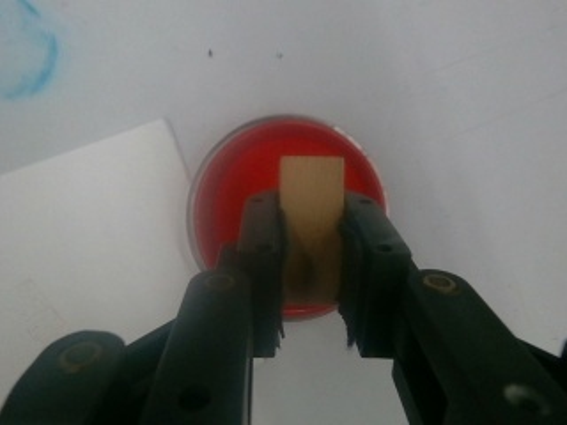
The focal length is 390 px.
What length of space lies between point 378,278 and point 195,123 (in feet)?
0.361

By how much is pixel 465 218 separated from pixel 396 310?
0.119 meters

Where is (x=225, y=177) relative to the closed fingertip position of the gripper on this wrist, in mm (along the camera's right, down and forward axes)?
(-28, -20, 34)

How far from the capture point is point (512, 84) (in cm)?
18.2

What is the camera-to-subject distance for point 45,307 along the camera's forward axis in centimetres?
14.6

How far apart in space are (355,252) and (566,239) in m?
0.161

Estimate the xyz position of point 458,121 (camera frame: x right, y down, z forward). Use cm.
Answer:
(8.0, -4.2, 17.7)

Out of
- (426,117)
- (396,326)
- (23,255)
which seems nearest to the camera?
(396,326)

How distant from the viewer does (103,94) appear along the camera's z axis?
0.495ft

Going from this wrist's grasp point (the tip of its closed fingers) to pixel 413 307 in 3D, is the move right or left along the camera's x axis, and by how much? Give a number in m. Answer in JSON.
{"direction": "right", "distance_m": 0.017}

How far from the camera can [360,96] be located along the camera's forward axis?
0.169 m

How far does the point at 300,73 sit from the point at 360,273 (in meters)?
0.113

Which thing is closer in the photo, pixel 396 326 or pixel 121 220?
pixel 396 326

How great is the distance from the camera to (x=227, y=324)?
0.201ft

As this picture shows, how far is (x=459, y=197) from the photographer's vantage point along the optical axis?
6.97 inches

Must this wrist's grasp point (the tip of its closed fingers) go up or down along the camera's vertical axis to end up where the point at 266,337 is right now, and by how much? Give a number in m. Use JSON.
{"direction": "down", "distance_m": 0.019}

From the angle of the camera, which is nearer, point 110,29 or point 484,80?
point 110,29

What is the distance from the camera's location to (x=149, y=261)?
0.502 feet

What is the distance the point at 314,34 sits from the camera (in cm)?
16.6

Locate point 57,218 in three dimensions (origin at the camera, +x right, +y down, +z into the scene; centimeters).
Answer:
(-8.8, 0.2, 14.7)

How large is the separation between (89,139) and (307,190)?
0.104 meters

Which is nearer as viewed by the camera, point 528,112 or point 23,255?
point 23,255

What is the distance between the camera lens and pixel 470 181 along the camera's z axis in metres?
0.178

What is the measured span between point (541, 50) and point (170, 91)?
0.174 m

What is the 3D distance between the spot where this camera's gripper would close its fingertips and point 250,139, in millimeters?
52

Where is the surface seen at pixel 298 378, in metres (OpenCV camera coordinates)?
(0.006, 0.070, 0.163)

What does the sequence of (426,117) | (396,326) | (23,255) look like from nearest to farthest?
(396,326) < (23,255) < (426,117)
